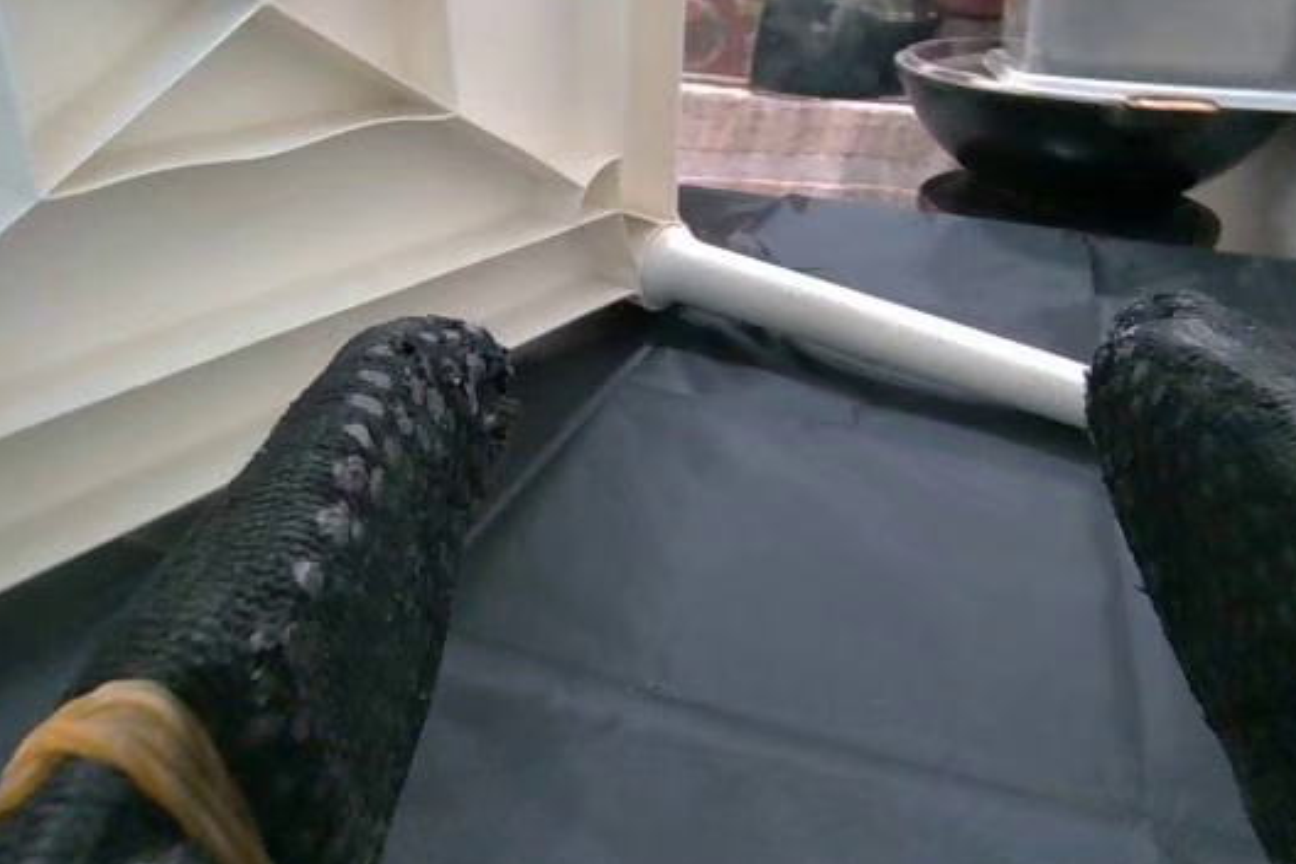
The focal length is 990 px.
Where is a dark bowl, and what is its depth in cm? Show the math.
Pixel: (1076, 148)
Edges: (908, 94), (1223, 169)
Apparent span = sqrt((1223 - 908)^2 + (169 - 94)^2) = 324 px
Actual span ≈ 29.1 cm
Distance = focal length * actual span / apparent span = 990 * 29.1 / 324 = 88.9 cm
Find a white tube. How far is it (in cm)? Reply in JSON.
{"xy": [965, 359], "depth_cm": 50.3}
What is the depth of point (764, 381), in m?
0.527
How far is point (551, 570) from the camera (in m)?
0.376
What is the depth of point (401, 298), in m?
0.399
